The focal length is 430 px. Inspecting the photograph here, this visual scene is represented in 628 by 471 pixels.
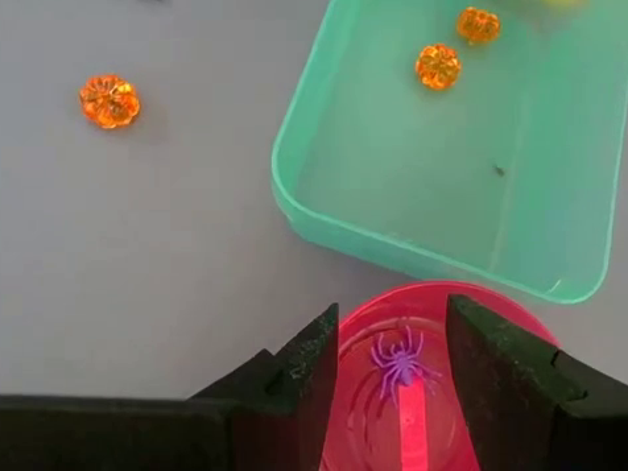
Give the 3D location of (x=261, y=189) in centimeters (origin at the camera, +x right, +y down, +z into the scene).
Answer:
(-2.4, -2.2, 20.6)

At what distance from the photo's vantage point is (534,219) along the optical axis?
0.207 meters

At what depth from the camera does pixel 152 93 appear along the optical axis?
0.678 feet

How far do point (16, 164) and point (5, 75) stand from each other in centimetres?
4.1

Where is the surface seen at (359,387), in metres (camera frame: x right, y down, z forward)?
(0.021, 0.068, 0.189)

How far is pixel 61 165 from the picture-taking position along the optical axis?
194 mm

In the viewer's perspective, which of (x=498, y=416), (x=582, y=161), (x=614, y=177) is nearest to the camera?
(x=498, y=416)

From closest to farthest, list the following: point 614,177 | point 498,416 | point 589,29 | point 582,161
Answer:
point 498,416 → point 614,177 → point 582,161 → point 589,29

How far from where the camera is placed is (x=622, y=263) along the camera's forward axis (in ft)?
0.749

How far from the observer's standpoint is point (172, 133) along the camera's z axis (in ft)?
0.670

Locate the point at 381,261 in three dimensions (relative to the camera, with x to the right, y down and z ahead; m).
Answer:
(0.031, 0.012, 0.191)

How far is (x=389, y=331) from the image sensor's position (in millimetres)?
192

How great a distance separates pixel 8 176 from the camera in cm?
19.0

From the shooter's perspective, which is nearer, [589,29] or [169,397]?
[169,397]

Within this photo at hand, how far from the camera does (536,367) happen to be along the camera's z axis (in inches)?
2.52

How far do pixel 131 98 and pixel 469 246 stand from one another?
0.177 m

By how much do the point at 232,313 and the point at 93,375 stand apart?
6.1 centimetres

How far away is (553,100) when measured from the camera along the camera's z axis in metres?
0.226

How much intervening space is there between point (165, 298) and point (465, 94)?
0.616ft

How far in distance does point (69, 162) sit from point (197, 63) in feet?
0.245

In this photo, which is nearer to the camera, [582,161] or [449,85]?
[582,161]

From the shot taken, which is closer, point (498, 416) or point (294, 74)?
point (498, 416)

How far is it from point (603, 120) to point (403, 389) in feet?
0.485
